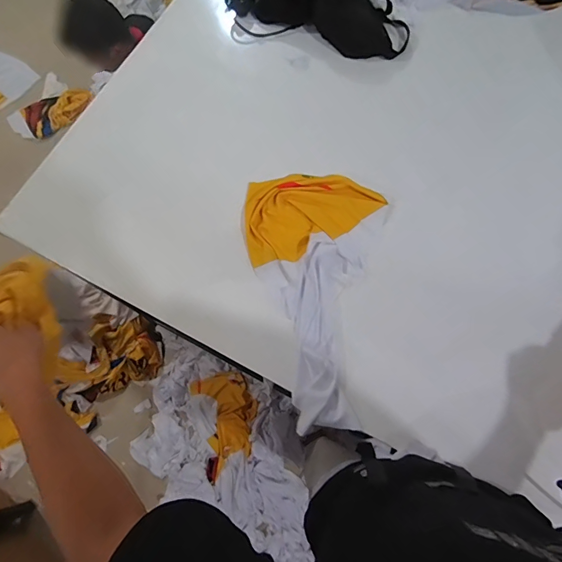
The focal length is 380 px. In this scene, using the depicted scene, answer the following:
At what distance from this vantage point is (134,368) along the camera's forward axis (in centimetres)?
152.8

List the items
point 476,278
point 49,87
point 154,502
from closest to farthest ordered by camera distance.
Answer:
point 476,278
point 154,502
point 49,87

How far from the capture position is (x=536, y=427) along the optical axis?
0.630 metres

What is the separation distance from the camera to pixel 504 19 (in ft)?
2.884

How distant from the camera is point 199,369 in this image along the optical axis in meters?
1.504

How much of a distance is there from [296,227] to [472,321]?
1.212 feet

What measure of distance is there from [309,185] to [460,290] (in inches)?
13.96

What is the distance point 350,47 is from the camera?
0.882 m

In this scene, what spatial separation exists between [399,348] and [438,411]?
4.77 inches

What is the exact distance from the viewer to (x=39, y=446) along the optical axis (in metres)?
0.412

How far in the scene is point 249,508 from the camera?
1.343 meters

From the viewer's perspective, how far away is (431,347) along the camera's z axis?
694mm

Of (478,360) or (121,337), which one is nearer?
(478,360)

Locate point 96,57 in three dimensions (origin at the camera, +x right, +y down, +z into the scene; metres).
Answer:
(-0.614, -0.745, 1.279)

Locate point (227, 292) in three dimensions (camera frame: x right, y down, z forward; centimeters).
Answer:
(-10.0, 2.1, 72.5)

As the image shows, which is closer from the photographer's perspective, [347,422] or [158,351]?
[347,422]

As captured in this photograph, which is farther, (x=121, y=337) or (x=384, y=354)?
(x=121, y=337)

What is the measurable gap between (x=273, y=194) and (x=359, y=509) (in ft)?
1.823

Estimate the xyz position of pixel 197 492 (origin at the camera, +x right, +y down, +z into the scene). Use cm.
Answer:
(-29.7, 75.3, 136.3)

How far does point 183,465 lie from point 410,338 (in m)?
1.100

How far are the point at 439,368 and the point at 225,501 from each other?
1.032 m

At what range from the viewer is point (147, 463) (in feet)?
4.692

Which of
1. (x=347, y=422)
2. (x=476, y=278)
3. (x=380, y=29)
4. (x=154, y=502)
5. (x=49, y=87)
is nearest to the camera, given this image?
(x=347, y=422)
